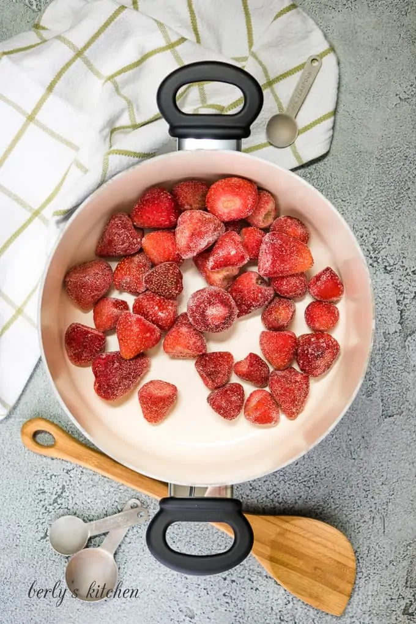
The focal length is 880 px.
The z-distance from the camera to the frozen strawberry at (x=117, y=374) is 69.7cm.
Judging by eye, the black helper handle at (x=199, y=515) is 65.3cm from the camera.
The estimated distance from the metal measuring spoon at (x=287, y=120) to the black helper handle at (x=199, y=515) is 33.1cm.
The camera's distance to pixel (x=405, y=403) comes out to 77.1cm.
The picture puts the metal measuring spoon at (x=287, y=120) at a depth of 73.5cm.
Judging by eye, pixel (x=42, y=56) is 71.1cm from the camera.
